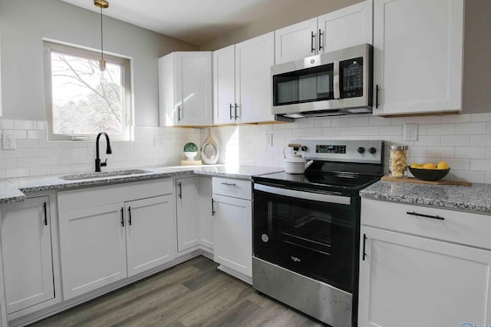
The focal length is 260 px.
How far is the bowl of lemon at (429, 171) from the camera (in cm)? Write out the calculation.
Edges: (409, 170), (450, 168)
True span ≈ 25.5 cm
Apparent span = √((450 - 409)² + (170 - 168)²) = 41 px
Depth = focal length · true span / apparent span = 260 · 25.5 / 41 = 161.7 cm
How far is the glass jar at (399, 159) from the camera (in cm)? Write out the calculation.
Edges: (398, 145), (398, 177)
True span ≈ 22.0 cm
Apparent span = 177 - 145 = 32 px
Depth = focal length · true span / apparent span = 260 · 22.0 / 32 = 178.8 cm
